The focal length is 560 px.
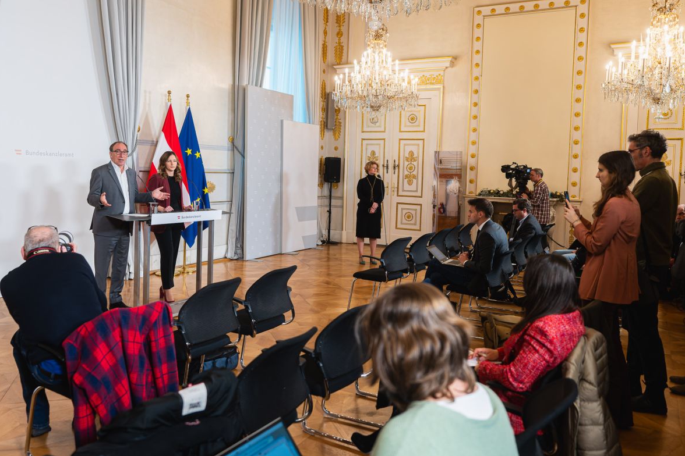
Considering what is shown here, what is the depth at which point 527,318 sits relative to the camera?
7.49 ft

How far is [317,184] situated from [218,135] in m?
2.34

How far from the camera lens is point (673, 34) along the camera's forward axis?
6.54 metres

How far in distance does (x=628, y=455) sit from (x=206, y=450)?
2.26 m

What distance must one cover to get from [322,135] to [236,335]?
6.50 metres

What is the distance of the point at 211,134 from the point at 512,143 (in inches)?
193

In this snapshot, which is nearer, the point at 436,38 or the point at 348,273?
the point at 348,273

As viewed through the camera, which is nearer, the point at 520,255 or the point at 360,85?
the point at 520,255

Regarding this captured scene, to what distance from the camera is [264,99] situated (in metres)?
8.59

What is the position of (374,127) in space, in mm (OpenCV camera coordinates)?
(612, -1906, 10450)

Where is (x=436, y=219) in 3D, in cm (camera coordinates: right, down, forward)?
(164, -16, 974)

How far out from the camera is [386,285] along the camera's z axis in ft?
22.7

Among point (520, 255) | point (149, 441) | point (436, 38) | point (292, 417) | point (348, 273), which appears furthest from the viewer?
point (436, 38)

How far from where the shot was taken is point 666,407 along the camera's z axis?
3365 mm

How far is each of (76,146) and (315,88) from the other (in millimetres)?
4903

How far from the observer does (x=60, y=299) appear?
8.21 feet

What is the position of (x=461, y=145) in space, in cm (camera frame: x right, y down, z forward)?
(208, -146, 967)

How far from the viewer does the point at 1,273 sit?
558 centimetres

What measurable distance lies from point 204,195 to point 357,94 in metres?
2.57

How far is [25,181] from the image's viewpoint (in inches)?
223

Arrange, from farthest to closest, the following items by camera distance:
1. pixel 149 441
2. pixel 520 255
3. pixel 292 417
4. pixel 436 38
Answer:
pixel 436 38 > pixel 520 255 > pixel 292 417 > pixel 149 441

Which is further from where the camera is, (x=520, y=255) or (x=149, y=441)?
(x=520, y=255)

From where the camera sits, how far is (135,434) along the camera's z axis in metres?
1.50
